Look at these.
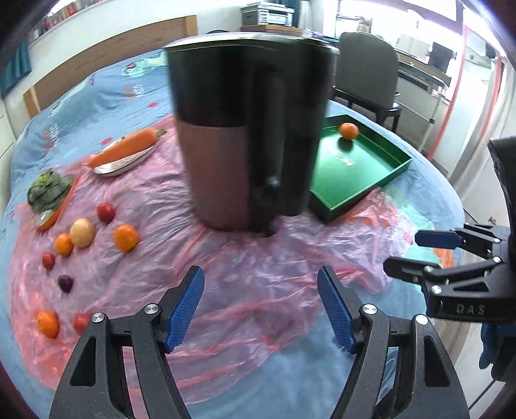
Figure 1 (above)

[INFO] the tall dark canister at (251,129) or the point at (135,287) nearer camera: The tall dark canister at (251,129)
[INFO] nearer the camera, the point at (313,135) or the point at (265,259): The point at (313,135)
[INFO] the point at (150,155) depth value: 14.5 inches
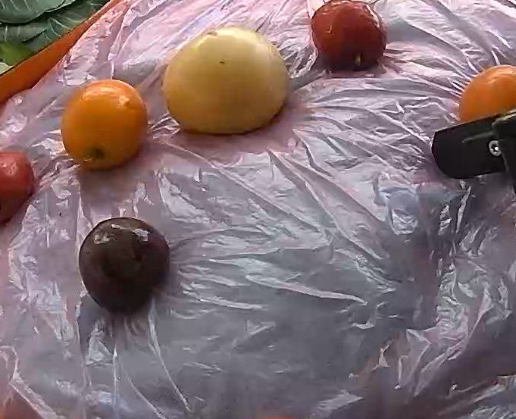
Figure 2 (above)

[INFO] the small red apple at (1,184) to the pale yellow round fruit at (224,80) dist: 4.0 inches
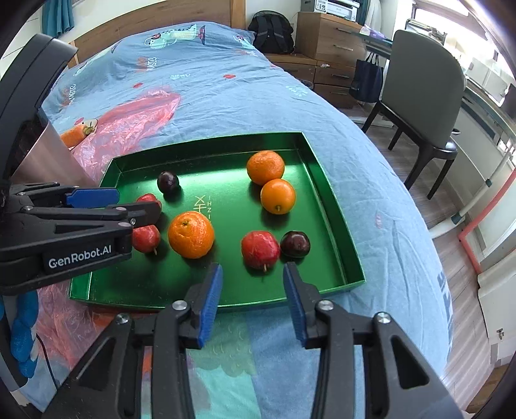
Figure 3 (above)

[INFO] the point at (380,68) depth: 36.1 inches
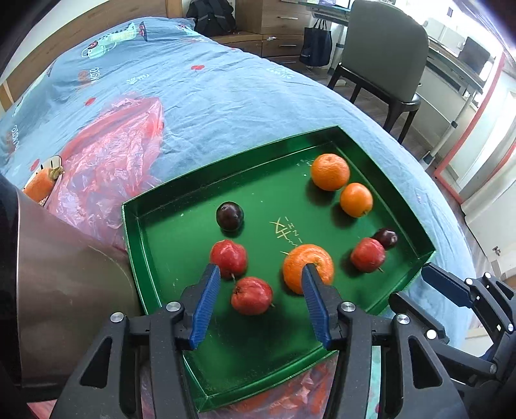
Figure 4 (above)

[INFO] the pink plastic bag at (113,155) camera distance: 9.2 inches
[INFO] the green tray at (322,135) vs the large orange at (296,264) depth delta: 3.8 inches
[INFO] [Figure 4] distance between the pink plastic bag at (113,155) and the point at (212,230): 8.3 inches
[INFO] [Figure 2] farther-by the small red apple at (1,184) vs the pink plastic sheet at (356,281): 2.0 inches
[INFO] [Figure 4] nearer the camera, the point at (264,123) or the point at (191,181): The point at (191,181)
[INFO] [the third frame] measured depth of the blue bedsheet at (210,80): 19.4 inches
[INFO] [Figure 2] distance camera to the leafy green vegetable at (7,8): 10.3 inches
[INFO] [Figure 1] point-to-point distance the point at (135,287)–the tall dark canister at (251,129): 9.0 inches
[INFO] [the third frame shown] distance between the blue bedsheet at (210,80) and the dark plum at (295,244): 22.2 inches
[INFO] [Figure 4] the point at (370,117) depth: 47.4 inches
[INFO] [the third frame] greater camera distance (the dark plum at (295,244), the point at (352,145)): The point at (352,145)
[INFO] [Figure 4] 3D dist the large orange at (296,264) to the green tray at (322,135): 7.5 inches
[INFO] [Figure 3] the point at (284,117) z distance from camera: 13.2 inches
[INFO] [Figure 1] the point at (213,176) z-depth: 7.9 inches
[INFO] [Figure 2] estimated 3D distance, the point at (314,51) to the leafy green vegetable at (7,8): 8.2 inches
